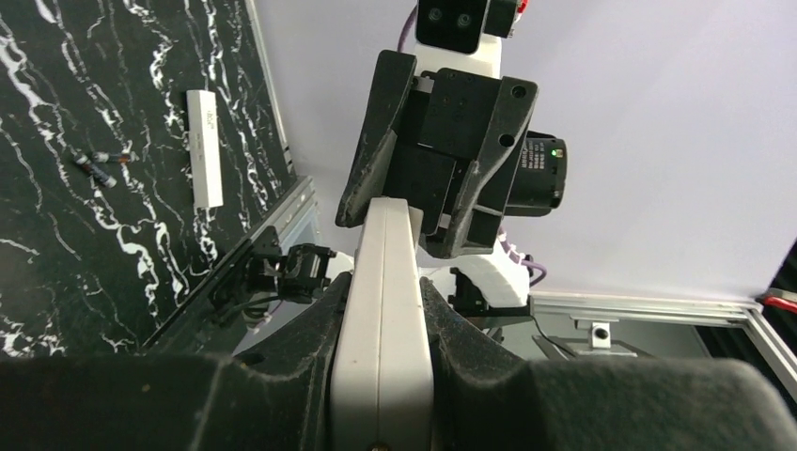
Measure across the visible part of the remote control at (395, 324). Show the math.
Actual span ≈ 1.8 cm
Opposite edges: (342, 324), (425, 324)
Span in pixels = 425 − 342 = 83 px
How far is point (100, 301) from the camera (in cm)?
41.0
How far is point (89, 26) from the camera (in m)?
0.39
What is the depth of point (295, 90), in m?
0.79
